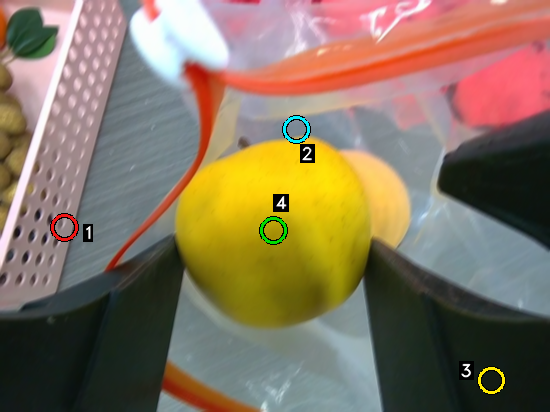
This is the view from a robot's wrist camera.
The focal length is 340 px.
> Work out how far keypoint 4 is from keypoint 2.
223 mm.
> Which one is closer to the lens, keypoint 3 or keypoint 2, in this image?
Keypoint 3.
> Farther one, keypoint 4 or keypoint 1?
Keypoint 1.
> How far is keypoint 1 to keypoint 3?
290 mm.
